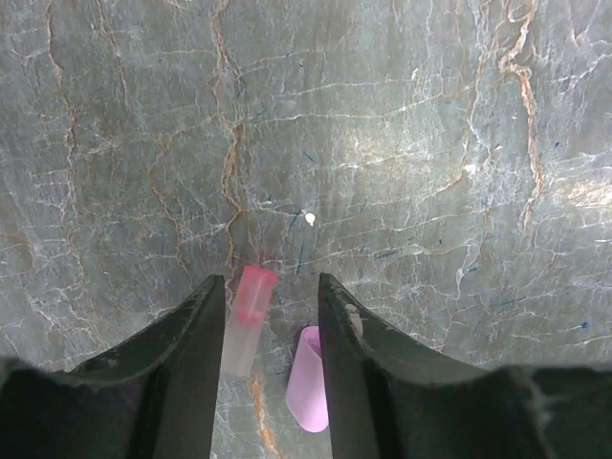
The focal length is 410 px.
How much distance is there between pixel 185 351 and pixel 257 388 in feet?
0.381

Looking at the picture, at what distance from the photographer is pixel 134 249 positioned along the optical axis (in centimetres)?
15.2

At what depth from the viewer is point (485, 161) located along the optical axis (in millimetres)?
147

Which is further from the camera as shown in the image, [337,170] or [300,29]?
[337,170]

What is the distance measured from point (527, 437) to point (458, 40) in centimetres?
12.5

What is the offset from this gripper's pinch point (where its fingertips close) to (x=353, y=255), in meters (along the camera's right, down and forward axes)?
(0.031, -0.009, 0.011)

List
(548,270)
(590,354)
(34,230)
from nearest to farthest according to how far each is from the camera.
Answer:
1. (34,230)
2. (548,270)
3. (590,354)

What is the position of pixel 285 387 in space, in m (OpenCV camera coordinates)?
(-0.010, 0.072, 0.188)

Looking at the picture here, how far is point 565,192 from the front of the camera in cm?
15.5

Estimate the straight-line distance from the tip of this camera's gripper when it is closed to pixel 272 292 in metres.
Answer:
0.017

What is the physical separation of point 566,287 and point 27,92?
21.1cm

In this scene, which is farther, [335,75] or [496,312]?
[496,312]

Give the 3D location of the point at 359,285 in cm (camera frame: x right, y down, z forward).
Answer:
(2.1, 2.2, 16.6)

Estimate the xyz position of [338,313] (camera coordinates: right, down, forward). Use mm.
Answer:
(8, 21, 104)

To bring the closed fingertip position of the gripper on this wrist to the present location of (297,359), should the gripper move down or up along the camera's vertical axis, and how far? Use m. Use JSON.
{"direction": "down", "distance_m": 0.034}

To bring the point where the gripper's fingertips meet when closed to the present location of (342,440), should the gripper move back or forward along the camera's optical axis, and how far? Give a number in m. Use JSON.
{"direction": "back", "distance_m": 0.057}

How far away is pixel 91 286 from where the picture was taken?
0.516 ft

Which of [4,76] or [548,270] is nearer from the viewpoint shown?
[4,76]

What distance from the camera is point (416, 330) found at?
0.178m

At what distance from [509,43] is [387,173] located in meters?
0.053

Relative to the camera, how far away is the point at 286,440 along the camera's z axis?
0.666 feet

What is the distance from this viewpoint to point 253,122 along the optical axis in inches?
5.32

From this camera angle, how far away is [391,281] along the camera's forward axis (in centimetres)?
16.6

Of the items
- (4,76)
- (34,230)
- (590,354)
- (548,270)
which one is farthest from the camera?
(590,354)

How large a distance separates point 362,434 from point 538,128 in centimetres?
12.1

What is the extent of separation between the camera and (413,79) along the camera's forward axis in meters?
0.133

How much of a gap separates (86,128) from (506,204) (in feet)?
0.489
